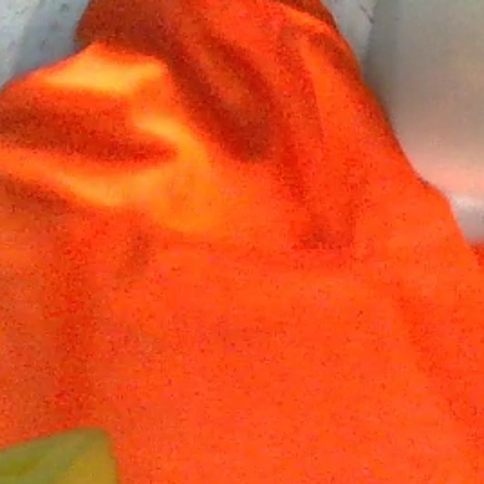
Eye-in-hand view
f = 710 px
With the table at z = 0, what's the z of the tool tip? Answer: 0.154 meters.
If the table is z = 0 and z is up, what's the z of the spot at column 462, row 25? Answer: 0.060 meters.
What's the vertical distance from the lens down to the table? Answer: 0.234 meters.
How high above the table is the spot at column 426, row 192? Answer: 0.021 meters.
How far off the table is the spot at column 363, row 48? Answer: 0.000 meters.
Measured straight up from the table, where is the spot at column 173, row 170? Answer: 0.017 meters.
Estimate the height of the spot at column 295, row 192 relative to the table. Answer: 0.016 meters.
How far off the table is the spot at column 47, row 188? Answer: 0.015 meters.
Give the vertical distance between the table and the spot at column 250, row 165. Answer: 0.018 meters.
